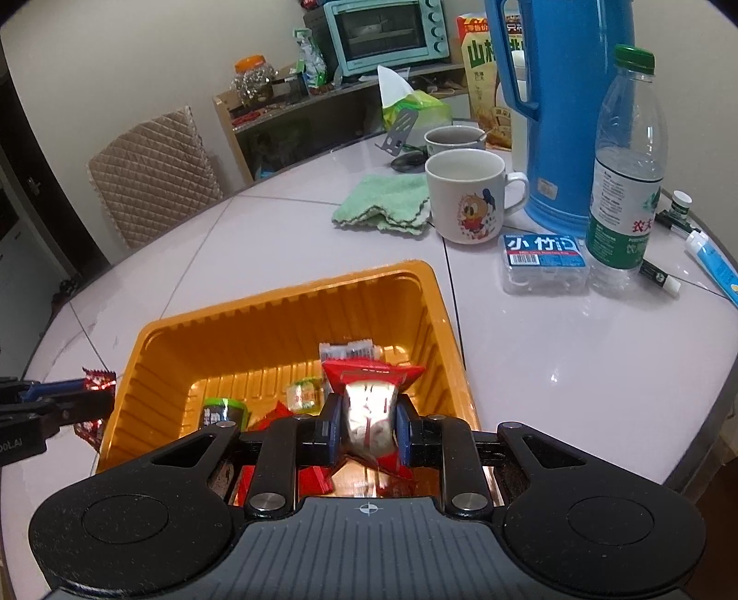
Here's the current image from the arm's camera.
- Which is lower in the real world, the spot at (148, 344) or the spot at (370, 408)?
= spot at (148, 344)
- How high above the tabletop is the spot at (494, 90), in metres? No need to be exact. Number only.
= 0.11
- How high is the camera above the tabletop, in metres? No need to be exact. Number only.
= 0.24
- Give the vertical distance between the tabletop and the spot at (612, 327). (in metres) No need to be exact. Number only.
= 0.00
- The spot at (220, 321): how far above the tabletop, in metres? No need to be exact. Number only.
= 0.06
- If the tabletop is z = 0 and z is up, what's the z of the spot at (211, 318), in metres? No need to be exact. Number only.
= 0.06
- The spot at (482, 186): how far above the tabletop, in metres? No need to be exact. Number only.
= 0.08
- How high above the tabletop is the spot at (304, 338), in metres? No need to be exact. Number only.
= 0.03
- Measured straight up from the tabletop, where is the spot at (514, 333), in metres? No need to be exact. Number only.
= 0.00
